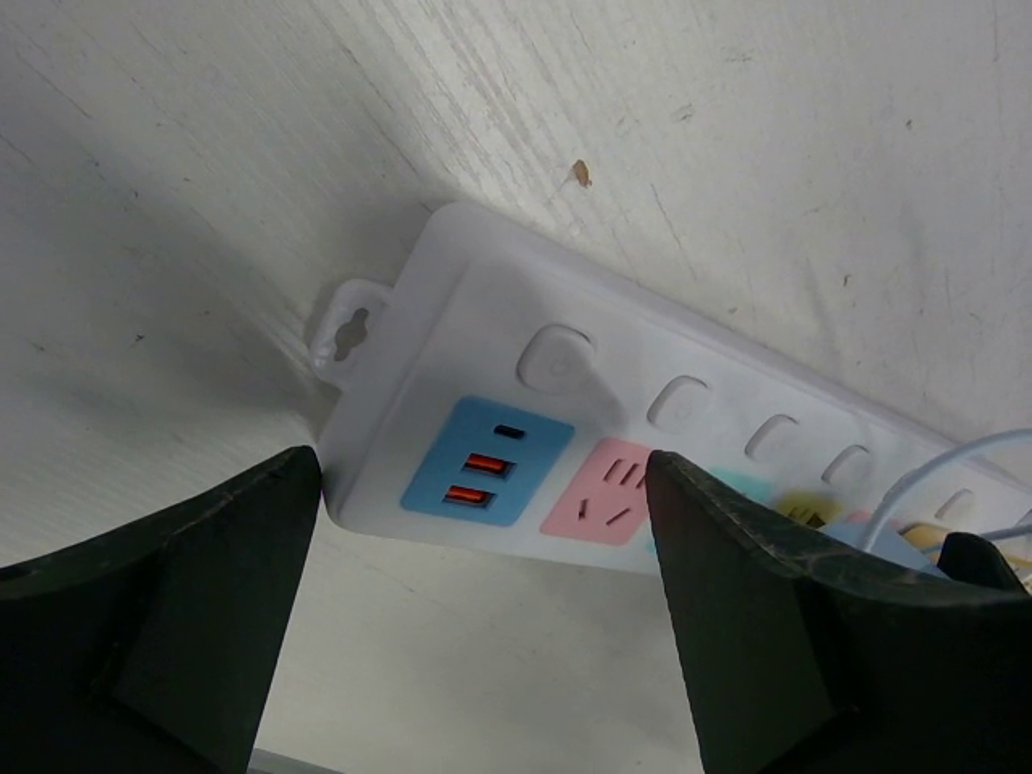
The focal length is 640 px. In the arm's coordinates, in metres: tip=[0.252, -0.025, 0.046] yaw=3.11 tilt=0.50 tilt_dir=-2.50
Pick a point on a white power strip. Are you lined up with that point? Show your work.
White power strip: pixel (513, 382)
Spot straight below the gripper: (481, 464)
Error right in the image: about 0.007 m
Error up in the image: about 0.023 m
Image right, in the arm's axes = (cos(yaw), sin(yaw)) = (cos(3.11), sin(3.11)) = (-1.000, 0.032)
Image up, in the arm's axes = (-sin(yaw), cos(yaw)) = (-0.032, -1.000)
Move = error right * image right + error up * image up = 0.007 * (-1.000, 0.032) + 0.023 * (-0.032, -1.000) = (-0.008, -0.023) m
New position = tip + move = (0.252, -0.025) + (-0.008, -0.023) = (0.244, -0.048) m
Distance to move = sqrt((-0.008)^2 + (-0.023)^2) = 0.024 m
Lined up (within 0.02 m)? 0.024 >= 0.02, so no
